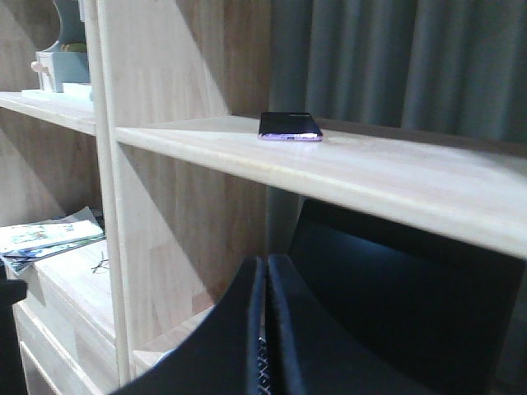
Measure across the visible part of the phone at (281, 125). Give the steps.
Real span ≈ 7.4 cm
Edges: (259, 125), (318, 127)
Span in pixels = √((318 − 259)² + (127 − 125)²) = 59 px
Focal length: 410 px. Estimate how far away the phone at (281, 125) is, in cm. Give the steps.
Distance from the camera = focal length × real span / span in pixels = 410 × 7.4 / 59 = 51.4 cm
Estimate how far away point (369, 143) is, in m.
0.466
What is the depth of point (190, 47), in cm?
56.7
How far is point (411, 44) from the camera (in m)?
0.607
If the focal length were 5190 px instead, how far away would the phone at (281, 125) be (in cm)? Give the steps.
Distance from the camera = focal length × real span / span in pixels = 5190 × 7.4 / 59 = 650.9 cm
